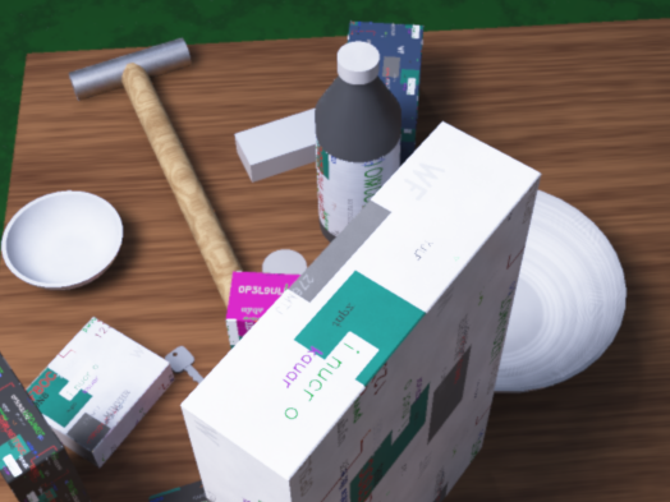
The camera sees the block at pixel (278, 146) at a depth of 37.5 inches.
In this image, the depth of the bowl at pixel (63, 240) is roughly 36.3 inches.
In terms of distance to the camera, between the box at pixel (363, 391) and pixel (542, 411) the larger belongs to pixel (542, 411).
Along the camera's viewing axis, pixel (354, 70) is 30.3 inches out.
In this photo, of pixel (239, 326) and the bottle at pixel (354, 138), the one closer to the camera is pixel (239, 326).
